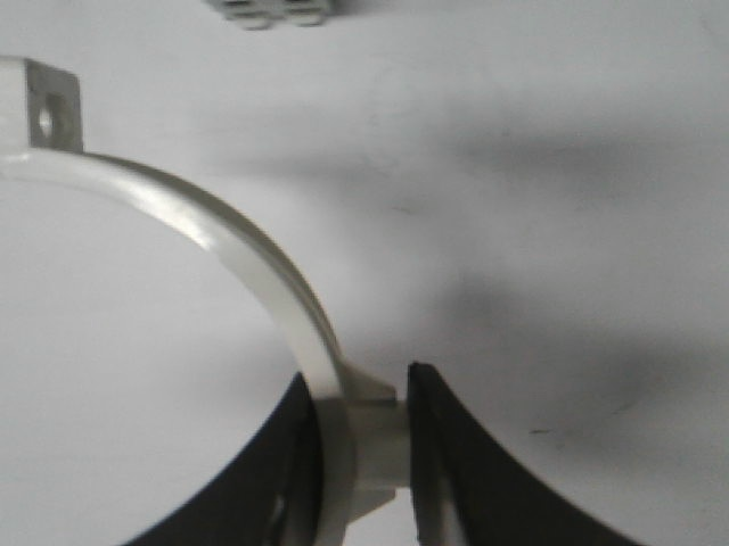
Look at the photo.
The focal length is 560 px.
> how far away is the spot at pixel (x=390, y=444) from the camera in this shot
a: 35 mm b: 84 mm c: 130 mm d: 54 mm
b
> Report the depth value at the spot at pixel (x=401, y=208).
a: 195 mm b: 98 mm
a
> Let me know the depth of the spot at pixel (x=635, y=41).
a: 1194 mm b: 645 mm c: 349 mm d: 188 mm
d
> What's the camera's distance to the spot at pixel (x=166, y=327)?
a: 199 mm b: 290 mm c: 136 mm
a
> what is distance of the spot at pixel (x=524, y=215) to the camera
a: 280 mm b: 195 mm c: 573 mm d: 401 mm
b
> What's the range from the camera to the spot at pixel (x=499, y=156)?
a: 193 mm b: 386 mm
a
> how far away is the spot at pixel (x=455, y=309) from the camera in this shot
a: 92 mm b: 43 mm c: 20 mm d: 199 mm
d
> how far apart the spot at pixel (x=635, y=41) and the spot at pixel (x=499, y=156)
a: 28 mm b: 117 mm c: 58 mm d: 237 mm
c
